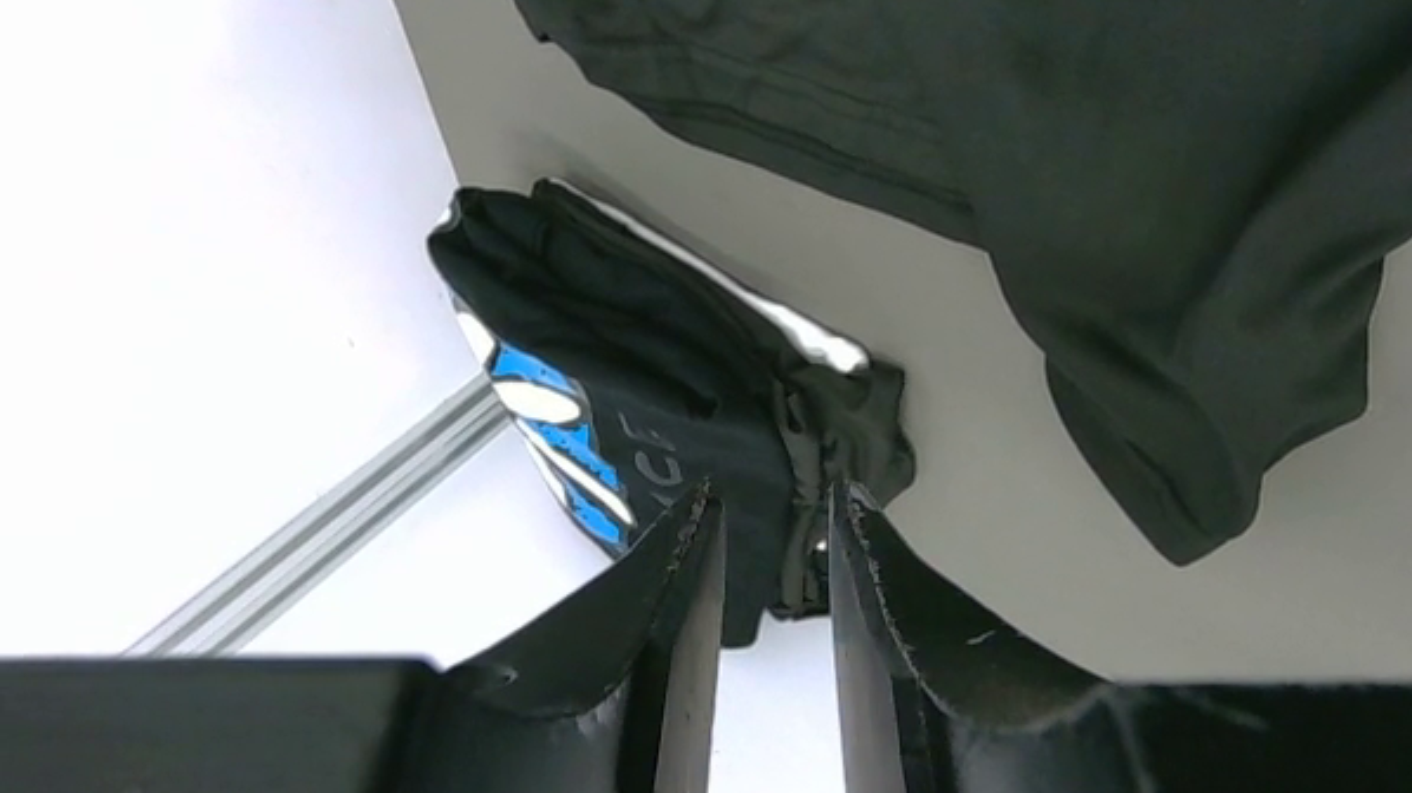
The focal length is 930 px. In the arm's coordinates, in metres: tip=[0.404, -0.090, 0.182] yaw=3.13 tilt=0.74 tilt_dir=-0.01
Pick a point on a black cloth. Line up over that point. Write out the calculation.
Black cloth: at (1177, 64)
Spot straight below the gripper: (1209, 96)
Offset right in the image ≈ -0.010 m
Offset up in the image ≈ 0.004 m
Image right, in the arm's axes = (cos(yaw), sin(yaw)) = (cos(3.13), sin(3.13)) = (-1.000, 0.012)
Image up, in the arm's axes = (-sin(yaw), cos(yaw)) = (-0.012, -1.000)
Move = offset right × image right + offset up × image up = -0.010 × (-1.000, 0.012) + 0.004 × (-0.012, -1.000) = (0.010, -0.004) m
Goal = tip + move = (0.404, -0.090) + (0.010, -0.004) = (0.414, -0.094) m
Distance to move = √(0.010² + (-0.004)²) = 0.011 m
Lined up before moving (within 0.02 m)? 0.011 < 0.02, so yes
